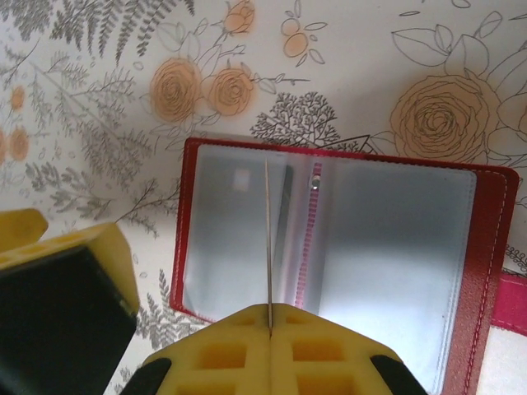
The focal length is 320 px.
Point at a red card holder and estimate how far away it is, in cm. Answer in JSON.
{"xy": [328, 191], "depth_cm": 15.5}
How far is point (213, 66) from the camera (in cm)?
18.3
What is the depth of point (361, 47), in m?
0.15
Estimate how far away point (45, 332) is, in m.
0.09
